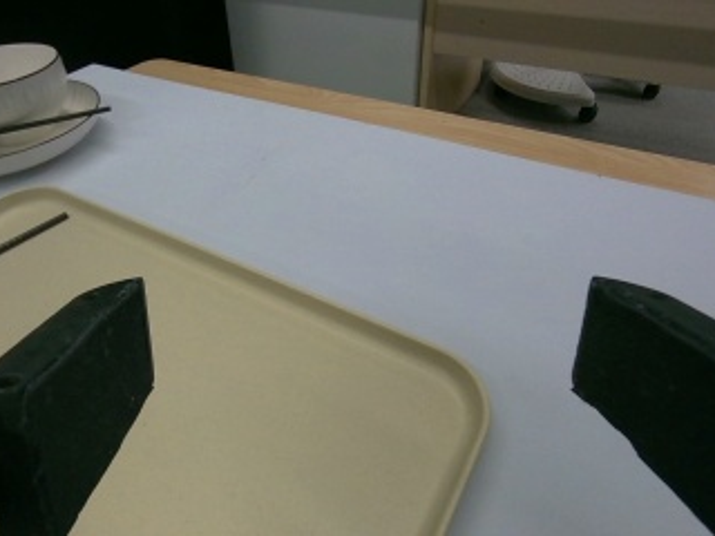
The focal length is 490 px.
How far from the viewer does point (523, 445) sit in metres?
0.217

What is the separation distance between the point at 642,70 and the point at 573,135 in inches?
15.32

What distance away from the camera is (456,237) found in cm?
32.5

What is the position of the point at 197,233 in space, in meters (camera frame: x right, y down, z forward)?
(-0.112, -0.024, 0.331)

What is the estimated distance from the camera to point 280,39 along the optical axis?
1.497 meters

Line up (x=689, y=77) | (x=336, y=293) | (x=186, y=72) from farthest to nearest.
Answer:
(x=689, y=77), (x=186, y=72), (x=336, y=293)

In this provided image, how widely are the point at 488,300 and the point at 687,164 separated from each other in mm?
259

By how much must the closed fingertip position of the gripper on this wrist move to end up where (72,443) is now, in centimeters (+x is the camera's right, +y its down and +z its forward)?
(-3.9, 1.8, -4.9)

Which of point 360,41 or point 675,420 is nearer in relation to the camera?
point 675,420

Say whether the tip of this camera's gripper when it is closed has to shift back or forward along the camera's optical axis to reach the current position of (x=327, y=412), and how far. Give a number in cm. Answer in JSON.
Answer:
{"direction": "forward", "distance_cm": 11.3}

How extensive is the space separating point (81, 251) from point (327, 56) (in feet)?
4.369

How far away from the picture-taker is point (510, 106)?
1.817 meters

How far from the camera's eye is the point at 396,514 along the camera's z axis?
19.2 cm

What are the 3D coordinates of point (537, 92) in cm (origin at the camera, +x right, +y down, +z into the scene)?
(61.0, -59.9, 170.5)

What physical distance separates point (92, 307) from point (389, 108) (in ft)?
1.517

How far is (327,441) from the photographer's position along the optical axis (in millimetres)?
215

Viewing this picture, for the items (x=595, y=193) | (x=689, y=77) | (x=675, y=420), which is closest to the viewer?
(x=675, y=420)

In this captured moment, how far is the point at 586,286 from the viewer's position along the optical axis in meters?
0.293

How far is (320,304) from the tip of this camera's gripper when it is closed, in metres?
0.155

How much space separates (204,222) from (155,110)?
0.715 feet

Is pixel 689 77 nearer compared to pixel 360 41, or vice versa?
pixel 689 77

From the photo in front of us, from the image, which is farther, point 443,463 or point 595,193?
point 595,193

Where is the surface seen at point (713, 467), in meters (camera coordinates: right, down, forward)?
(0.051, 0.029, 0.074)

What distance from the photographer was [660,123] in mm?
1610

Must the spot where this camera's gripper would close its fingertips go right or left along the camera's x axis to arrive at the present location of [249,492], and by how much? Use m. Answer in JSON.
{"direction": "left", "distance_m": 0.045}

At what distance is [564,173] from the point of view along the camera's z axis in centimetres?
38.3

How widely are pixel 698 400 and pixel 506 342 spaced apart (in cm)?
18.7
